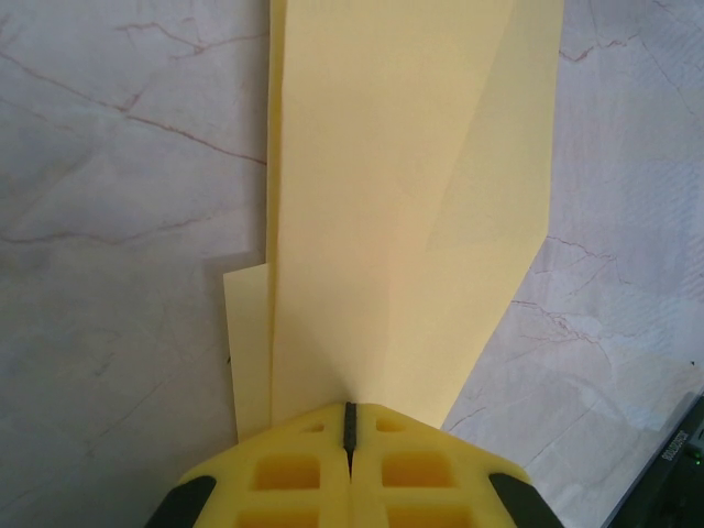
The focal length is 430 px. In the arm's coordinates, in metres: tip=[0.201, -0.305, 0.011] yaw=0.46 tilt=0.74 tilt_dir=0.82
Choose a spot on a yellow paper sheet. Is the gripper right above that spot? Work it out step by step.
Yellow paper sheet: at (416, 123)
Where the gripper would land: (343, 424)
Error right in the picture ≈ 0.020 m
Error up in the picture ≈ 0.064 m
Picture right, in the arm's axes = (cos(yaw), sin(yaw)) = (cos(0.46), sin(0.46)) = (0.896, 0.444)
Picture up, in the arm's axes = (-sin(yaw), cos(yaw)) = (-0.444, 0.896)
Move = error right × picture right + error up × picture up = 0.020 × (0.896, 0.444) + 0.064 × (-0.444, 0.896) = (-0.010, 0.066) m
New position = tip + move = (0.201, -0.305) + (-0.010, 0.066) = (0.191, -0.239) m
Distance to move = √((-0.010)² + 0.066²) = 0.067 m
Lined up (within 0.02 m)? 0.067 ≥ 0.02, so no
